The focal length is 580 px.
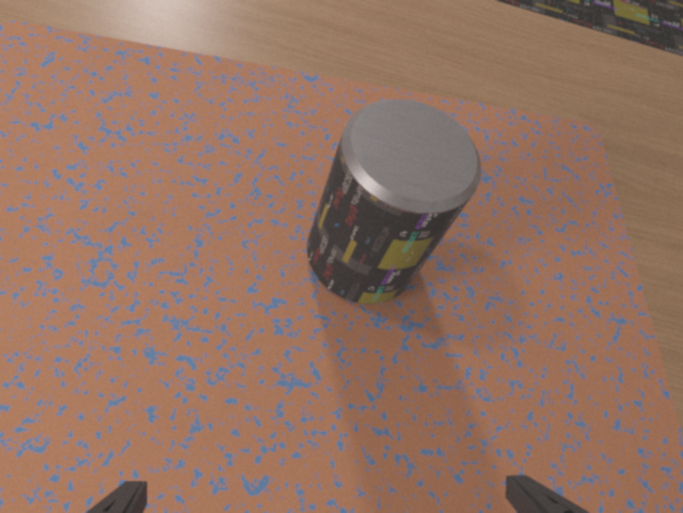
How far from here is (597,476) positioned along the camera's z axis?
0.346 m

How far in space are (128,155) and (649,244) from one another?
0.386 metres

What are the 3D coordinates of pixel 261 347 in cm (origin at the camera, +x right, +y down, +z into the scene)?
(-4.7, 5.4, 33.8)

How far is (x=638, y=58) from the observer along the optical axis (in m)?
0.571

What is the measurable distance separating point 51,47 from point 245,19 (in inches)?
6.09

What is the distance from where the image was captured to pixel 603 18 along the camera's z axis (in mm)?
2024

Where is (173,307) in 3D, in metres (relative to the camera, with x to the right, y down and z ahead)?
(-0.100, 0.030, 0.338)

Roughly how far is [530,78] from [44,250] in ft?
1.376

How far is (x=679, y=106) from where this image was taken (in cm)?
54.6

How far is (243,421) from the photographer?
0.314m

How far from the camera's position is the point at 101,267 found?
34.0 cm

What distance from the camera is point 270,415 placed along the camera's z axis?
319 mm

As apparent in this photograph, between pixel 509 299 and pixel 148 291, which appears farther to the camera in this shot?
pixel 509 299

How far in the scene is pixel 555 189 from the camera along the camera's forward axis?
17.98 inches

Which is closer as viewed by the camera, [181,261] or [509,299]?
[181,261]

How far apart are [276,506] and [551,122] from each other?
1.233 feet
